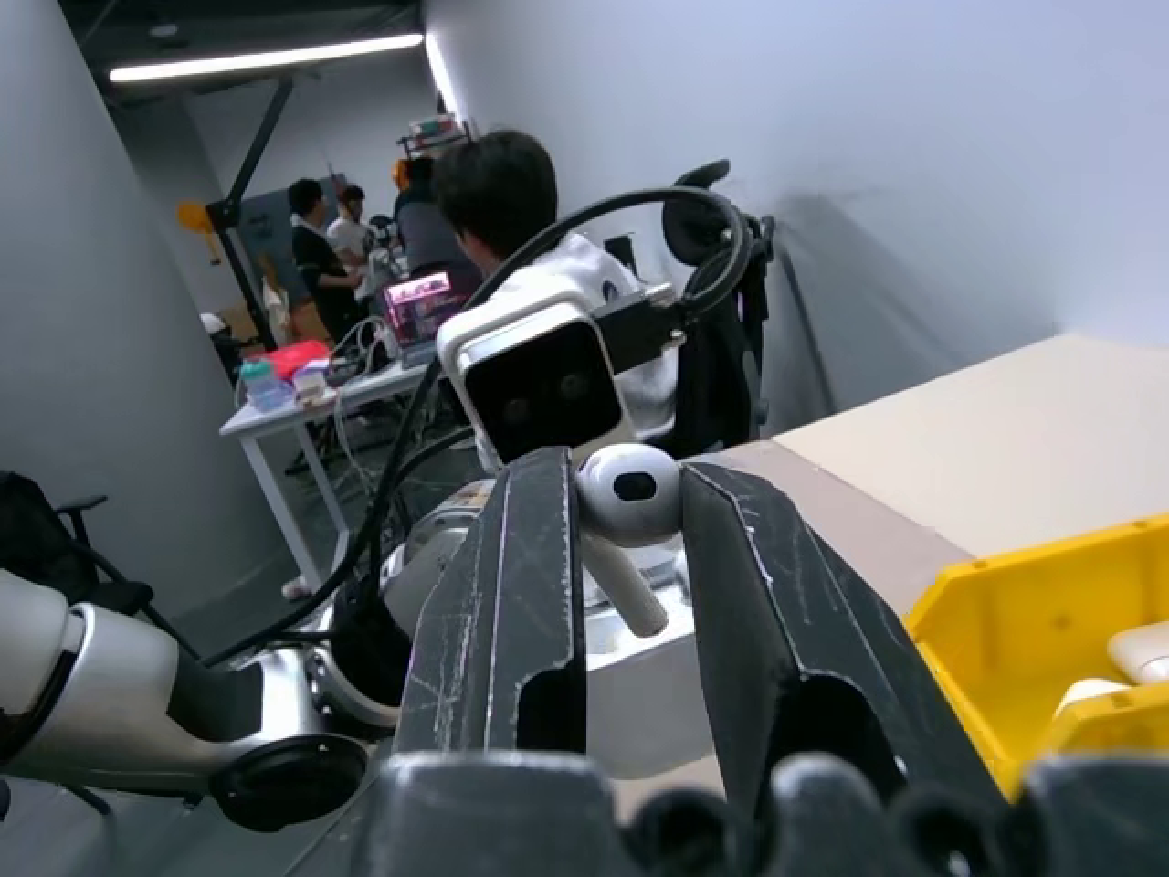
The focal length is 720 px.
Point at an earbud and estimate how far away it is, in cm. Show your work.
Pixel: (631, 483)
Edges: (628, 444), (628, 547)
Size in the image = 547 - 444 = 103 px
Actual size ≈ 1.5 cm
Depth = focal length * actual size / size in the image = 720 * 1.5 / 103 = 10.5 cm
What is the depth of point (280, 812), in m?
0.32
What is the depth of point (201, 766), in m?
0.29
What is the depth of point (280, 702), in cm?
31.5
